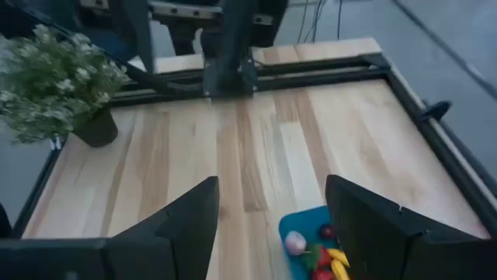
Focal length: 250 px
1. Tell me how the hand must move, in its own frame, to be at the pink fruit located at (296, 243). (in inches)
Go 2.1in right, 7.8in down and 7.1in forward.
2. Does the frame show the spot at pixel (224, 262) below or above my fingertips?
In the frame, the spot at pixel (224, 262) is below the fingertips.
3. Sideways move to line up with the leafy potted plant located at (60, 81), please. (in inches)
Roughly 11.5in left.
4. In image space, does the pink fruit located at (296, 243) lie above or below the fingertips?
The pink fruit located at (296, 243) appears below the fingertips in the photo.
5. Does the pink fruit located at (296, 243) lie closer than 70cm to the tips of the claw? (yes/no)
yes
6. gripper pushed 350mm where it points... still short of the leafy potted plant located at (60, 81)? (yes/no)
no
